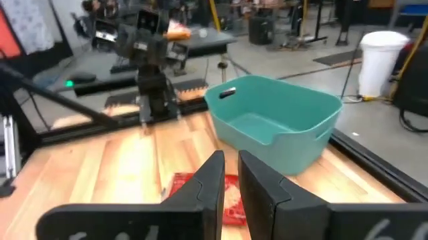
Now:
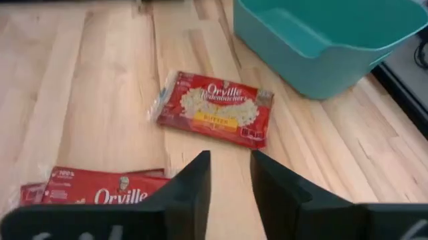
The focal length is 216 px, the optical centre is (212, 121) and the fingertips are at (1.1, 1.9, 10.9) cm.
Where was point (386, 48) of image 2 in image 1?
[317, 127]
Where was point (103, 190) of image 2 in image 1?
out of view
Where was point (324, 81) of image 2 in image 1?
[286, 159]
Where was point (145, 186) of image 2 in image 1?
out of view
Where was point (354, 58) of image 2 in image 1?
[300, 139]
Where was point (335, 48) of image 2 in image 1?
[280, 135]
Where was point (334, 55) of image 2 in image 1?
[283, 140]
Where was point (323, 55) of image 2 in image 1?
[274, 140]
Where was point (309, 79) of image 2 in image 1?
[275, 160]
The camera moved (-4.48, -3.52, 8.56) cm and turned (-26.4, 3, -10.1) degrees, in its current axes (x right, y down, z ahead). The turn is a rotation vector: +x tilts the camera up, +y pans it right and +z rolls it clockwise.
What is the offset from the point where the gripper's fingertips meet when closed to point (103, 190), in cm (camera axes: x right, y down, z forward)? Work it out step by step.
Same point in image 1: out of view, so can't triangulate
Depth by eye ≈ 23.0 cm
Right of the camera ≈ -11.8 cm
Down from the camera ≈ 7.4 cm
From the fingertips = (right, down, depth) − fingertips = (-11.8, 7.4, 23.0) − (1.1, 1.9, 10.9) = (-12.9, 5.5, 12.1) cm
Would the fingertips close on that exact spot? no
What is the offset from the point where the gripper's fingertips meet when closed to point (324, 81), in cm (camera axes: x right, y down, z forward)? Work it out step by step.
Same point in image 1: (286, 159)
Lens distortion: small
Without the rotation = (286, 159) rotated by (26.4, -3, 10.1) degrees = (275, 70)
Shift in x = 275 − 324 = -49 px
Pixels from centre = 275 − 212 = 63 px
Depth = (focal length × move right − pixels from centre × move ahead) ÷ shift = (216 × (-4.48) − 63 × 8.56) ÷ (-49) = (-967.68 − 539.28) ÷ (-49) = -1506.96 ÷ (-49) = 30.8 cm
Right of the camera = (x − centre x) × depth ÷ focal length = (324 − 212) × 30.8 ÷ 216 = 16.0 cm
Down from the camera = (y − centre y) × depth ÷ focal length = (81 − 121) × 30.8 ÷ 216 = -5.7 cm
From the fingertips = (right, down, depth) − fingertips = (16.0, -5.7, 30.8) − (1.1, 1.9, 10.9) = (14.9, -7.6, 19.9) cm
Would the fingertips close on that exact spot? no
